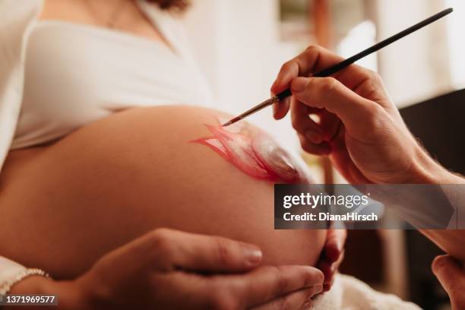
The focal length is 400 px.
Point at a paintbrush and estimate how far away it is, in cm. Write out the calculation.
Pixel: (346, 62)
Edges: (225, 124), (453, 10)
Span in the image = sqrt((453 - 225)^2 + (124 - 10)^2) = 255 px
True span: about 18.0 cm
Distance = focal length * true span / span in the image = 400 * 18.0 / 255 = 28.2 cm
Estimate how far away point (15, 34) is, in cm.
32.0
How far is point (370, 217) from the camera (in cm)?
29.1
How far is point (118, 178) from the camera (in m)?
0.259
